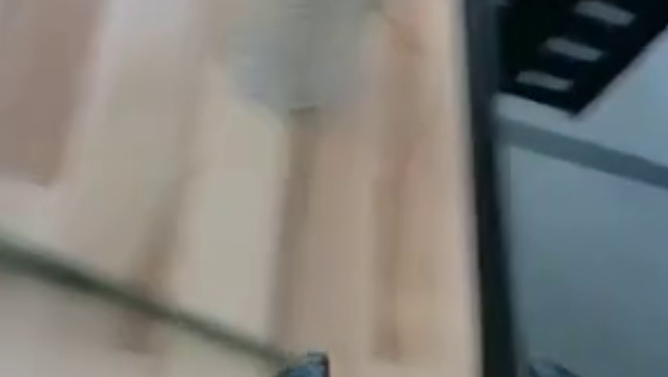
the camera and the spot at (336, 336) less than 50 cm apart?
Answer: Yep.
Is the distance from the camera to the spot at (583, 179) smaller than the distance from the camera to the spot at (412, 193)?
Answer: Nope.
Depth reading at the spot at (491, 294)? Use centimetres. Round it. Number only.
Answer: 34
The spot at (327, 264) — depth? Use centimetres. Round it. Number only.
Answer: 32
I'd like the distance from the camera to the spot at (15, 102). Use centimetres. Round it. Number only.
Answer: 31
